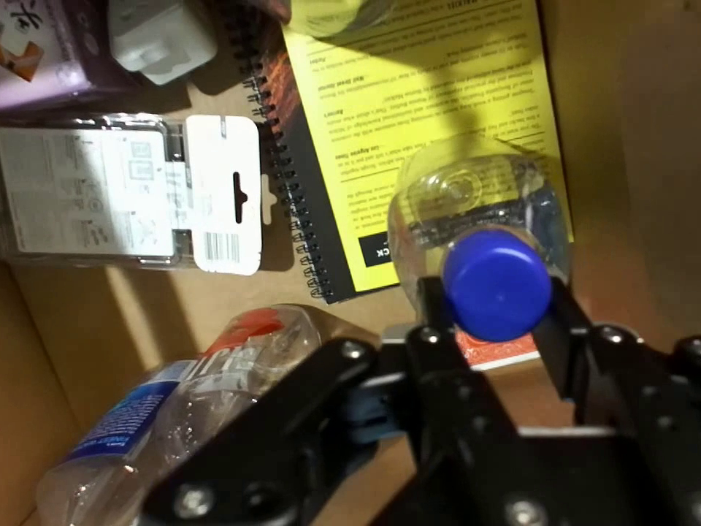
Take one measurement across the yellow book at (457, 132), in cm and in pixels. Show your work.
Actual size ≈ 17.1 cm
Edges: (280, 168), (553, 114)
Size in pixels = sqrt((553 - 280)^2 + (168 - 114)^2) = 278 px
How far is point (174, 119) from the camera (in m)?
0.340
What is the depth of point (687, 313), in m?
0.186
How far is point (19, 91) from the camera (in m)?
0.285
